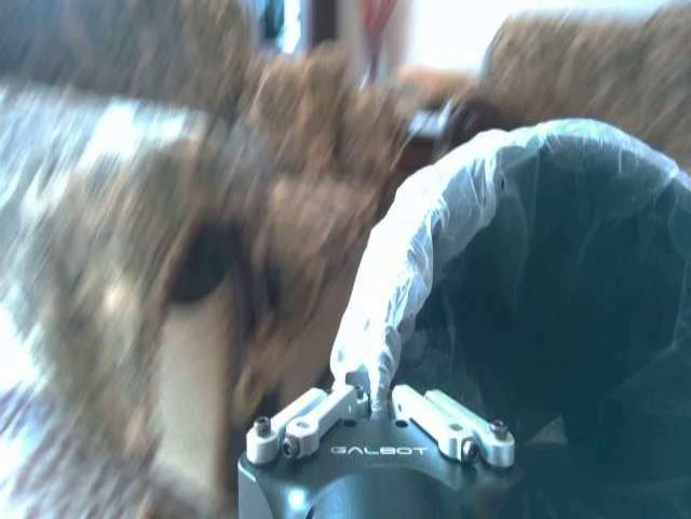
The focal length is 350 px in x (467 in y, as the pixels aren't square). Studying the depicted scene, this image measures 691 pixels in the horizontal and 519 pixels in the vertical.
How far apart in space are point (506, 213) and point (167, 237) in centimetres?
40.1

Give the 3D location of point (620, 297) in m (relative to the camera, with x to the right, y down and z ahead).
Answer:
(0.173, 0.017, 0.224)

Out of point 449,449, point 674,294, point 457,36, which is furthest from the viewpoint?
point 457,36

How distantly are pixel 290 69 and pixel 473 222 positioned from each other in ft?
3.812

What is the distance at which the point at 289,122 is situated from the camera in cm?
120.4

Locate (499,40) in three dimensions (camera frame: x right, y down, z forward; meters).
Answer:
(0.835, -0.942, 1.965)

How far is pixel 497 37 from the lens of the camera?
1970 mm

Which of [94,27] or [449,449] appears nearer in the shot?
[449,449]

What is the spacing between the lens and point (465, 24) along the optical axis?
2.279 meters

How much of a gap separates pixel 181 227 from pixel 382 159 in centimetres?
88.5

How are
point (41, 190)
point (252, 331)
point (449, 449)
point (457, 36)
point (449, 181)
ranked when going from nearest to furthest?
point (449, 449) < point (449, 181) < point (41, 190) < point (252, 331) < point (457, 36)

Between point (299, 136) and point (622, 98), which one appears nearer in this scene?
point (299, 136)

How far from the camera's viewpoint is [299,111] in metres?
1.212

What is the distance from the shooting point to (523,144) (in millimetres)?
197

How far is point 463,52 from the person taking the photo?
2.322 m

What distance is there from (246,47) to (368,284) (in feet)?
4.273

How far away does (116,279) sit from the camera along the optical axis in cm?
42.9

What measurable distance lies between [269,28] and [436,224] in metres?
2.565

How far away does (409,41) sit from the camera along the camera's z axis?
7.994ft

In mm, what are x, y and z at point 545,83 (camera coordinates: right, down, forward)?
(1076, -744, 1926)

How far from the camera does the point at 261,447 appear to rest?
127 millimetres

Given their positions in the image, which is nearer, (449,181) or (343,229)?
(449,181)

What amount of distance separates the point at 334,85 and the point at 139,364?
992 mm
